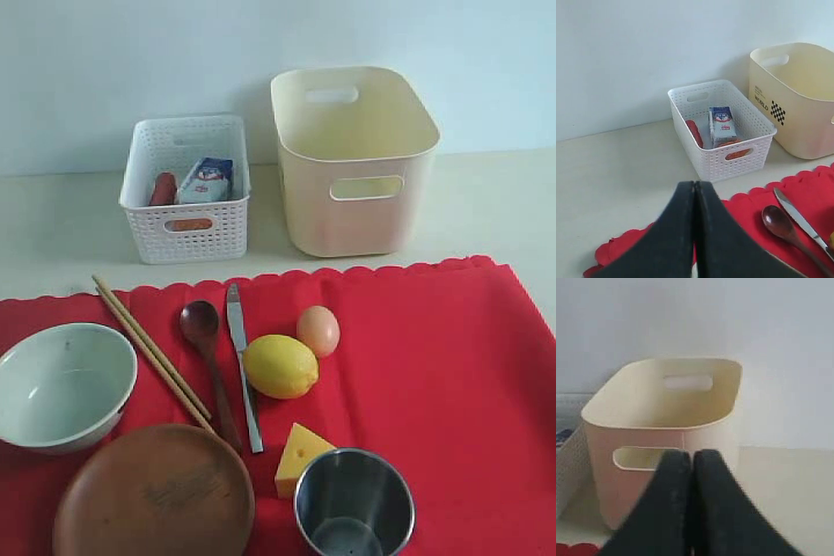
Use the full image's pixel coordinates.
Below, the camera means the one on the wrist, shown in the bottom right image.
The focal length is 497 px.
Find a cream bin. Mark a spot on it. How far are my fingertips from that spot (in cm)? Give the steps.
Where the fingertips would meet: at (690, 487), depth ≈ 12.0 cm
Cream bin: at (662, 429), depth ≈ 51.6 cm
Ahead = object depth - fingertip depth = 51.6 - 12.0 = 39.6 cm
Right of the fingertips ≈ -2.4 cm
Down from the fingertips ≈ 5.0 cm
Straight-line distance = √(ahead² + right² + down²) = √(39.6² + (-2.4)² + 5.0²) = 40.0 cm
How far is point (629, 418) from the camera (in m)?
0.71
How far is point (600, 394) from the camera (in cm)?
63.0
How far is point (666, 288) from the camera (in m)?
0.72
